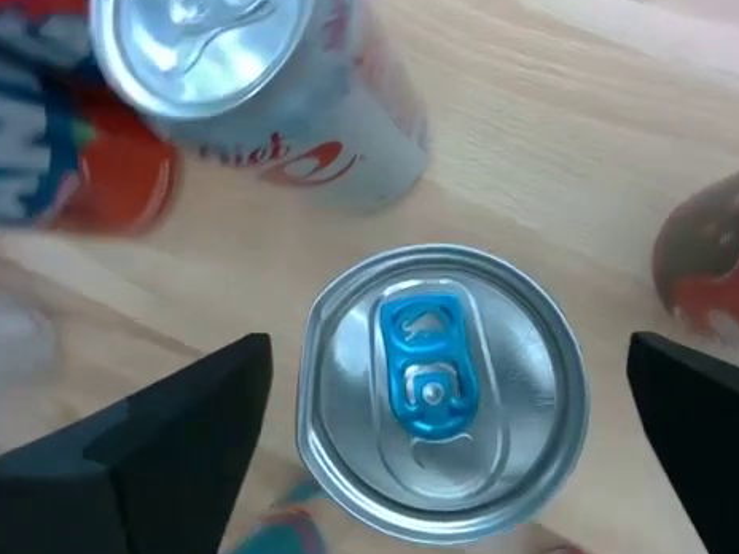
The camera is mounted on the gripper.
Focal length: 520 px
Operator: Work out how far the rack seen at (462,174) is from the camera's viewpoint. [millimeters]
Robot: No rack in view, so I can't say.
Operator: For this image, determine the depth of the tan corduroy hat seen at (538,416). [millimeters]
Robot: I'd need a view that shows the tan corduroy hat, and this one doesn't.
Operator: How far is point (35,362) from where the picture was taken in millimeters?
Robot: 438 mm
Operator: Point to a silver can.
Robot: (257,85)
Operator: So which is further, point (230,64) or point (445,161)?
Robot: Point (445,161)
